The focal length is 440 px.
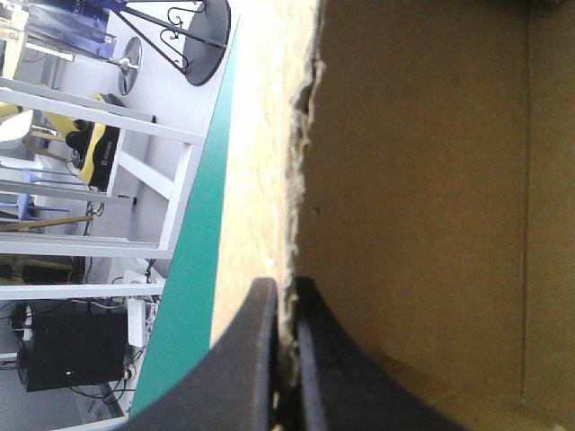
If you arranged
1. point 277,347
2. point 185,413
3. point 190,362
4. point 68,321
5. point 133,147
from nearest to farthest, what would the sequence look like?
1. point 185,413
2. point 277,347
3. point 190,362
4. point 68,321
5. point 133,147

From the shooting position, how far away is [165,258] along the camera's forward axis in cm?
220.0

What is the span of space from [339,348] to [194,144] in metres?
1.950

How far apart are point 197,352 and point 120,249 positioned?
1.637m

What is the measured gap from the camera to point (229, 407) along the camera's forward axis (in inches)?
2.50

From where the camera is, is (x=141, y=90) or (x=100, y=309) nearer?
(x=100, y=309)

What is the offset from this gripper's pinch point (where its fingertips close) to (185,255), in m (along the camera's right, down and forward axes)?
(-0.131, 0.049, 0.460)

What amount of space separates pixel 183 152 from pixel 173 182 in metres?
0.166

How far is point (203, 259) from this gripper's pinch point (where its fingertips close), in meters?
0.437

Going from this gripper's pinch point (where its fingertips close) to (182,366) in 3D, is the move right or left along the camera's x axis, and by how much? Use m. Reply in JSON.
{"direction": "left", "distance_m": 0.126}

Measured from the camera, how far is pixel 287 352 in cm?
9.4

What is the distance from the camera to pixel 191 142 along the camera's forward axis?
195.2 cm

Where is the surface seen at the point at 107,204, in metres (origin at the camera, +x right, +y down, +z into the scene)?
(-1.309, 0.079, 3.303)

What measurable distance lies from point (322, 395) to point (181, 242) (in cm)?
54.4

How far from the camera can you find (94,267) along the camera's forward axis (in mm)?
3117

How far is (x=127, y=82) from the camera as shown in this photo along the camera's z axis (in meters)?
3.175

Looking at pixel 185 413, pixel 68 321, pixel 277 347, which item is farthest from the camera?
pixel 68 321

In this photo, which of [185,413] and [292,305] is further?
[292,305]

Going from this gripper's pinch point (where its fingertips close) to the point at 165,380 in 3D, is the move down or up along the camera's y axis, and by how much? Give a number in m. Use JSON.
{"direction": "down", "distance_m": 0.209}

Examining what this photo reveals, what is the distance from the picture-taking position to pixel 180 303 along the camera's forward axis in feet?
1.884

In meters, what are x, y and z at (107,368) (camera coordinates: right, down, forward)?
(-0.893, 0.885, 2.265)

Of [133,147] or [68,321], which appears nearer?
[68,321]

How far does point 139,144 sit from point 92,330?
1.100m

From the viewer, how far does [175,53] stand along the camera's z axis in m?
2.502

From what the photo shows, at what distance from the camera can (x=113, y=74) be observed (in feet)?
11.236

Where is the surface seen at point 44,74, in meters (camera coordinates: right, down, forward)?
(-2.005, -0.994, 3.753)

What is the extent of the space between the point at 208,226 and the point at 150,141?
2.224 meters
